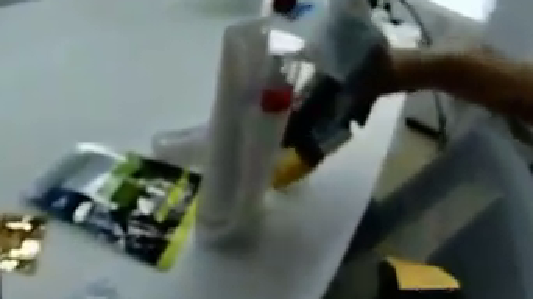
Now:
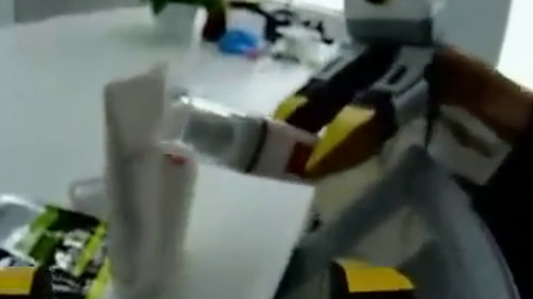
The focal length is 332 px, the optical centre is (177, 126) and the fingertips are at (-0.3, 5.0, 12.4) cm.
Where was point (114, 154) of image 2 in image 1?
[225, 99]
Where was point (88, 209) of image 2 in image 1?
[172, 159]
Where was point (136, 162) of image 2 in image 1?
[244, 106]
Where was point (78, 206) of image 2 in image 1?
[162, 156]
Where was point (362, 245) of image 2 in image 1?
[433, 209]
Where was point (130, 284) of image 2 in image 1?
[218, 229]
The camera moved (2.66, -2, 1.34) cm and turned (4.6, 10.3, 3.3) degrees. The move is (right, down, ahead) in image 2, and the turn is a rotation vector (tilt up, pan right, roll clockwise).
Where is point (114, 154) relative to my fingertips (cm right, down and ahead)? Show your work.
Same point in image 1: (225, 99)
Lens distortion: small
Corrected for the turn = (225, 99) rotated by (-4.6, -10.3, -3.3) degrees = (164, 125)
Shift in x = 164 - 114 = 50 px
Pixels from centre = 164 - 177 = -13 px
Depth = (focal length * move right - pixels from centre * move ahead) / shift = (332 * 2.66 - (-13) * 1.34) / 50 = (883.12 - (-17.42)) / 50 = 900.54 / 50 = 18.0 cm
Right of the camera = (x - centre x) * depth / focal length = (114 - 177) * 18.0 / 332 = -3.4 cm
Down from the camera = (y - centre y) * depth / focal length = (154 - 126) * 18.0 / 332 = 1.5 cm
Offset = (right, down, depth) - fingertips = (-3.4, 1.5, 18.0) - (-0.3, 5.0, 12.4) = (-3.1, -3.5, 5.6) cm
Would the fingertips close on that exact spot? no
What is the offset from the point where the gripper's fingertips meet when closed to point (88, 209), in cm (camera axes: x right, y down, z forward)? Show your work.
Same point in image 1: (172, 159)
Lens distortion: too large to triangulate
Estimated depth: about 32.4 cm
Right of the camera: about -9.2 cm
Down from the camera: about 8.5 cm
Offset = (right, down, depth) - fingertips = (-9.2, 8.5, 32.4) - (-0.3, 5.0, 12.4) = (-8.9, 3.5, 20.0) cm
Would the fingertips close on that exact spot? no
